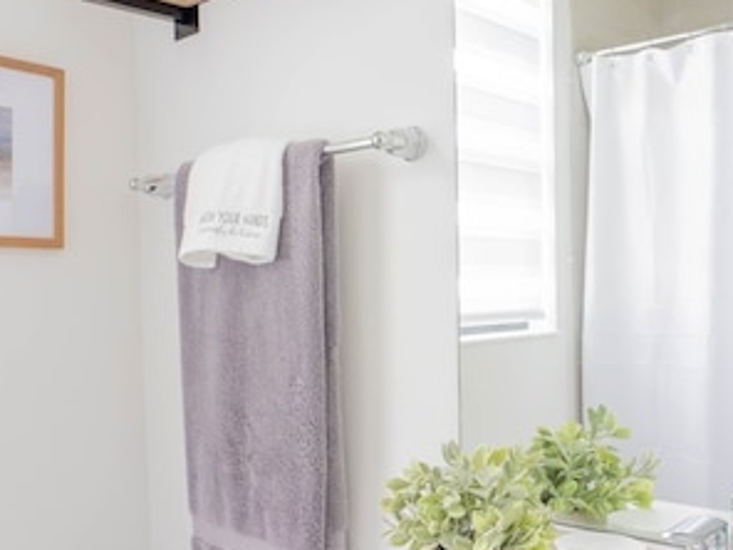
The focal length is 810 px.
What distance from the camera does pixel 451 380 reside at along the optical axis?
3.67 feet

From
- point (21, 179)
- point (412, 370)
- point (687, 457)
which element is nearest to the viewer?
point (687, 457)

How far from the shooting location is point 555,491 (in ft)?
3.31

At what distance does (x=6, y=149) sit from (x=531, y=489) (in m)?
1.06

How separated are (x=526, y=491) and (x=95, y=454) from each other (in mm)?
940

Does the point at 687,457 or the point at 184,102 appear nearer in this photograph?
the point at 687,457

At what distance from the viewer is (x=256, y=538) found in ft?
4.07

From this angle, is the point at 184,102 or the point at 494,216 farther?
the point at 184,102

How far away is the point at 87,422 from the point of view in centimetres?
153

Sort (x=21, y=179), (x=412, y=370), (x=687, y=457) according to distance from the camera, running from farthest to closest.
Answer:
(x=21, y=179), (x=412, y=370), (x=687, y=457)

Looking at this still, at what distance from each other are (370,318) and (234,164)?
0.31 metres

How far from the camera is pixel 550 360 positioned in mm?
1068

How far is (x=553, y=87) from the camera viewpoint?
3.50 feet

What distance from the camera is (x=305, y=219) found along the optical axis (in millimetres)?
1170

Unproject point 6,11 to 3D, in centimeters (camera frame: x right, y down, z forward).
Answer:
(-64, -46, 144)

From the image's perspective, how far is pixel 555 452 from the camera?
1.03m

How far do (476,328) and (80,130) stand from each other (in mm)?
890

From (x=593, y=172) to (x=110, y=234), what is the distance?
37.9 inches

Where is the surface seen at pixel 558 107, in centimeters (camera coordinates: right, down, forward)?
(24, -21, 106)

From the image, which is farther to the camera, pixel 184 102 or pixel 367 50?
pixel 184 102

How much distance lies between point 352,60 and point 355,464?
61cm

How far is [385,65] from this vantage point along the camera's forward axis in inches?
47.2

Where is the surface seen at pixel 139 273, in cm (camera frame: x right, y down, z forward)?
(-46, 0, 163)
